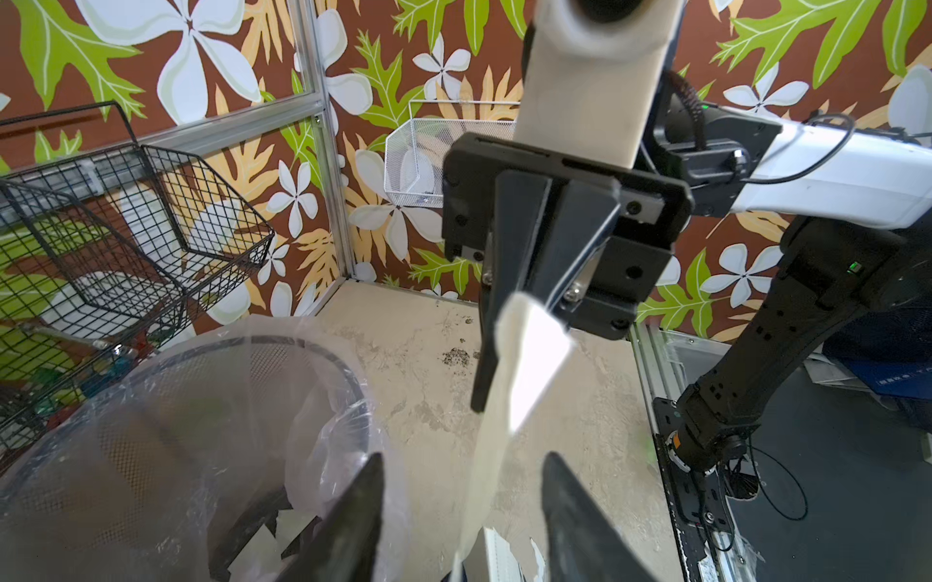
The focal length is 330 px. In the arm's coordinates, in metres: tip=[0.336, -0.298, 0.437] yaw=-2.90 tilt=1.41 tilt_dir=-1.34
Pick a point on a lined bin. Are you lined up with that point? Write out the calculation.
Lined bin: pixel (312, 353)
Spot straight below the gripper: below the image
Offset right in the image ~ -0.139 m
Offset up in the image ~ 0.172 m
Image right, in the arm's axes = (cos(yaw), sin(yaw)) = (cos(-2.90), sin(-2.90)) = (-0.971, -0.239)
Image up, in the arm's axes = (-sin(yaw), cos(yaw)) = (0.239, -0.971)
Move = offset right * image right + offset up * image up = -0.139 * (-0.971, -0.239) + 0.172 * (0.239, -0.971) = (0.176, -0.134) m
New position = tip + move = (0.336, -0.298) + (0.176, -0.134) = (0.512, -0.432) m
Distance to move = sqrt(0.176**2 + (-0.134)**2) = 0.221 m
Lined up (within 0.02 m)? 0.221 >= 0.02, so no
